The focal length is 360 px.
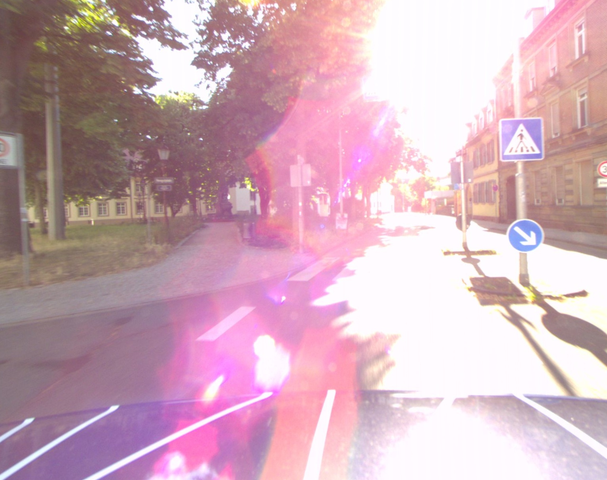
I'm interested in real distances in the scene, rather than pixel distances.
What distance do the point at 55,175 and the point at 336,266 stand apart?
1263 cm

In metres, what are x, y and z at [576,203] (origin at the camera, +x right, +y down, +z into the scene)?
(13.85, -1.85, 17.10)

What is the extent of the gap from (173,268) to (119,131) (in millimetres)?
4153

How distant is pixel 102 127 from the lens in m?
9.68

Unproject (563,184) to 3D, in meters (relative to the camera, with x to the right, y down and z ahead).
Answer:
(14.47, -3.09, 18.76)

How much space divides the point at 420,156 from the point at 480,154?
733 centimetres

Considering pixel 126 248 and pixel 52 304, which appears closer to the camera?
pixel 52 304

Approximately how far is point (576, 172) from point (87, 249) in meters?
21.4

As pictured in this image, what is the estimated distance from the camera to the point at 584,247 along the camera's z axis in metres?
12.3

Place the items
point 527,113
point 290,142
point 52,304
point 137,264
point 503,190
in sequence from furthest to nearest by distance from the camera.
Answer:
point 503,190 > point 527,113 > point 290,142 > point 137,264 > point 52,304

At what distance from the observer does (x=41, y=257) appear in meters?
10.5

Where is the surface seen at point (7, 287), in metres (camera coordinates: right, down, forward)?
(-5.91, 0.91, 7.92)

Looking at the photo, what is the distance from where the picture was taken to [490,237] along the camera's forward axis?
16.2 meters

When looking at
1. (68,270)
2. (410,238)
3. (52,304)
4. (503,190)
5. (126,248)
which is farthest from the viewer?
(503,190)

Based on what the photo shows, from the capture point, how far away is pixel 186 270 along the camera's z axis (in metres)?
9.86

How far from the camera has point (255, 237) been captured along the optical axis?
14.4 metres

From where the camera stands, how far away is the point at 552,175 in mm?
19368

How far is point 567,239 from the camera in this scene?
14093 millimetres

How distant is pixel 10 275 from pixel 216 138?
977 cm

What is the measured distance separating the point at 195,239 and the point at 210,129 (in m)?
5.30

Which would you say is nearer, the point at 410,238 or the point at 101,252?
the point at 101,252

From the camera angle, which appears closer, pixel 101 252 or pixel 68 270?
pixel 68 270

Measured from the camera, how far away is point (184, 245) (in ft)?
48.8
